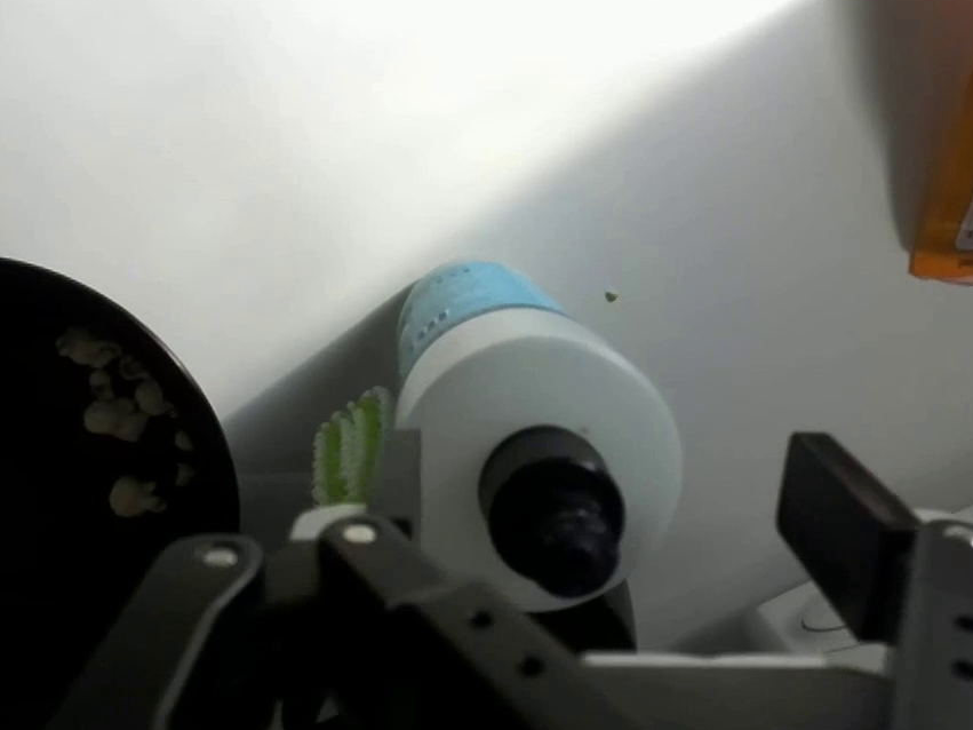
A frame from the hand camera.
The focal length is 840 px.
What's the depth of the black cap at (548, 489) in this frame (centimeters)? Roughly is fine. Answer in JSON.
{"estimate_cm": 15}

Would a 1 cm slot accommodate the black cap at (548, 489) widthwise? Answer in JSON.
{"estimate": false}

